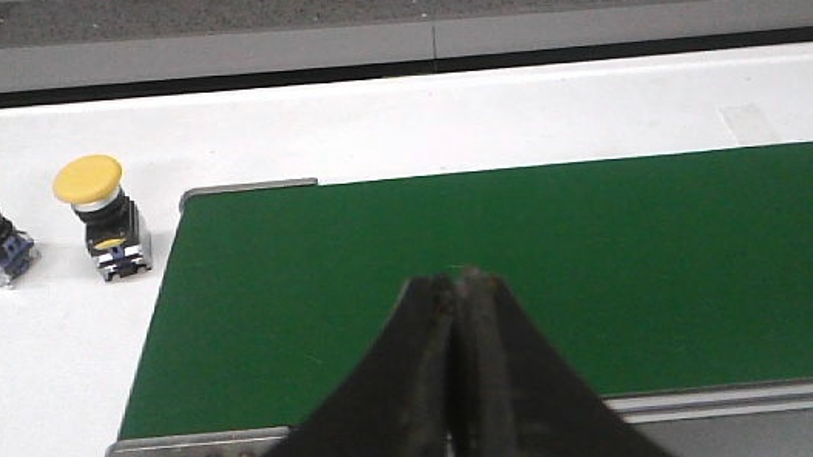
**Question:** From this photo, how wide is the yellow button at pixel [90, 178]? (Unit: meters) Format: JSON
**Answer:** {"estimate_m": 0.04}

**Question:** Say which is more distant from the camera: the yellow button at pixel [90, 178] or the green conveyor belt at pixel [776, 263]. Format: JSON
**Answer:** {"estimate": "yellow button"}

